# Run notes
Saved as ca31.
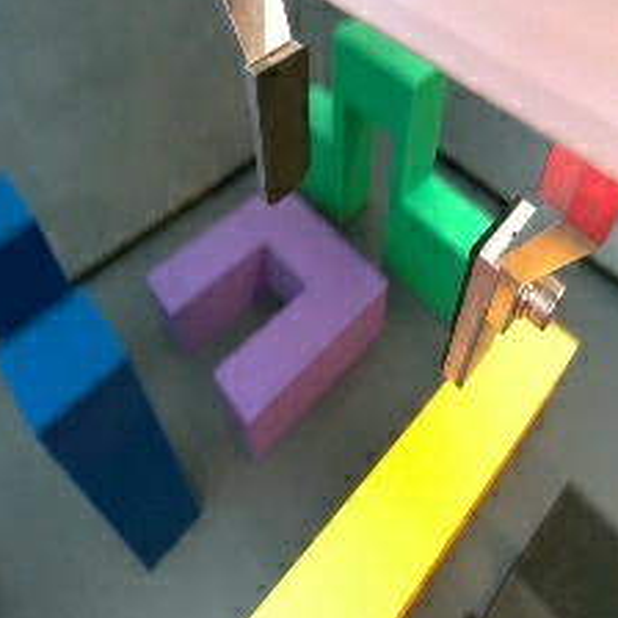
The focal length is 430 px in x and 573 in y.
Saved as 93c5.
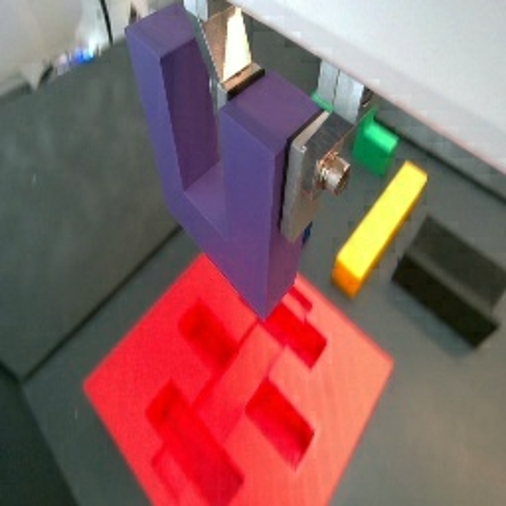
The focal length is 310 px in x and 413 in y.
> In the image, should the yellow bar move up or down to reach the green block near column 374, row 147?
up
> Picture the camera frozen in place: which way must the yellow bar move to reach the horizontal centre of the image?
left
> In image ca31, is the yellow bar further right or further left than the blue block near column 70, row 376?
right
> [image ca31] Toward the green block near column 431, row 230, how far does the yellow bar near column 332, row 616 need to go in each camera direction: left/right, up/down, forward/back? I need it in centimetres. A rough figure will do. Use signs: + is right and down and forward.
(6, -13, 9)
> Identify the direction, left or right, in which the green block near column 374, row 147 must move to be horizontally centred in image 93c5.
left
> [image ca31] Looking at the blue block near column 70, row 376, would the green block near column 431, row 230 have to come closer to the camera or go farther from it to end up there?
closer
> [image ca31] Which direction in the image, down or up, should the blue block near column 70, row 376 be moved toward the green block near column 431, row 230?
up
